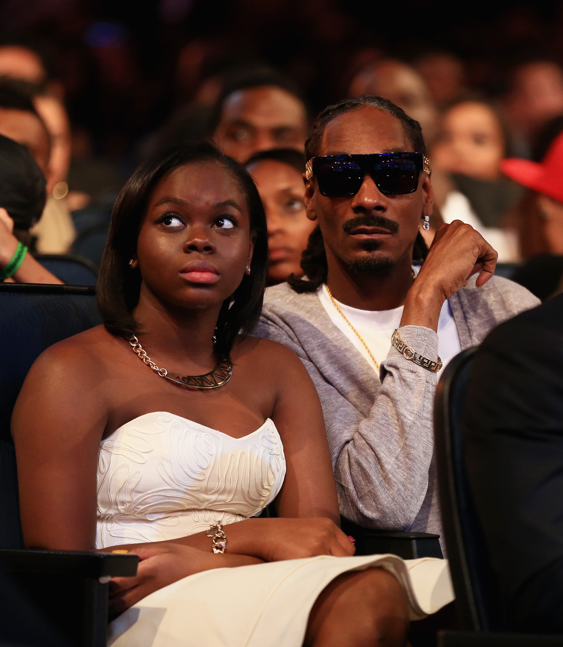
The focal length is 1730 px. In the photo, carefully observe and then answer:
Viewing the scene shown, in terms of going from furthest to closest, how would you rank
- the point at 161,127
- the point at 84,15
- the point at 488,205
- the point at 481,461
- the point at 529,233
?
the point at 84,15
the point at 161,127
the point at 488,205
the point at 529,233
the point at 481,461

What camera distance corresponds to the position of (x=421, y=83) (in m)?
11.4

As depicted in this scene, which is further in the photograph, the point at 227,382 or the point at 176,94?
the point at 176,94

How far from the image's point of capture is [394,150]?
4371mm

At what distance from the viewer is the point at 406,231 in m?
4.43

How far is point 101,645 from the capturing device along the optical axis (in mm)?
2691

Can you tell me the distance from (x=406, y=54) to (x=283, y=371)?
10899 mm

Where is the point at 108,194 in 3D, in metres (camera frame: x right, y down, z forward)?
(-1.02, -0.76, 10.23)

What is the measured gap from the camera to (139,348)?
12.0 feet

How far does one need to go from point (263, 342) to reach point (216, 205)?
0.47 meters

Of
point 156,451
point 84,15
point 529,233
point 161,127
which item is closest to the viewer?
point 156,451

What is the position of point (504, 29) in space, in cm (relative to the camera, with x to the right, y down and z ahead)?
(209, -274, 1619)

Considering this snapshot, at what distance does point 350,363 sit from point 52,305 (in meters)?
0.82

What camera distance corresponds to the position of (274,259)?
230 inches

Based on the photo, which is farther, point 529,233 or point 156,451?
point 529,233

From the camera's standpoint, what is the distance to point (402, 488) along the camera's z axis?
149 inches

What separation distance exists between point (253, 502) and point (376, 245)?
3.27ft

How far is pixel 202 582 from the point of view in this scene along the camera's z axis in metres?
3.05

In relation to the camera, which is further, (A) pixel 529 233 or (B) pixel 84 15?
(B) pixel 84 15

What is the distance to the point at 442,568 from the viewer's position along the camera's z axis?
327 centimetres

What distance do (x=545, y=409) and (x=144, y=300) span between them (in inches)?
62.3

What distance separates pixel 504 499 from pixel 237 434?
130 cm

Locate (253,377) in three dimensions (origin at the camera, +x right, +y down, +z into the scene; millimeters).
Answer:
(-63, 120, 3844)
